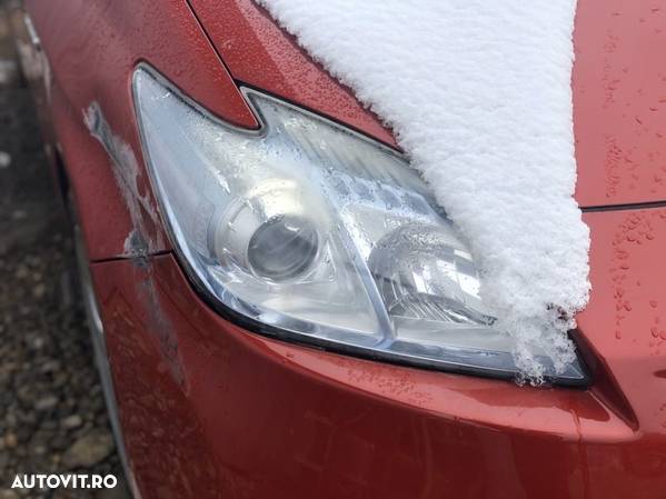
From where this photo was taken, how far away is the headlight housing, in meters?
~1.27 m
